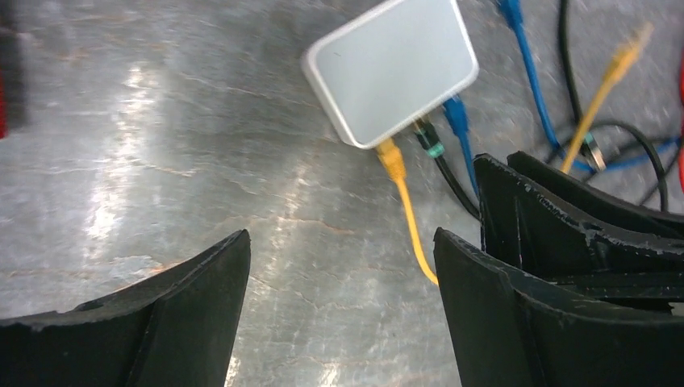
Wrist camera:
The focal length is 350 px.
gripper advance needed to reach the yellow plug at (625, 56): 23 centimetres.
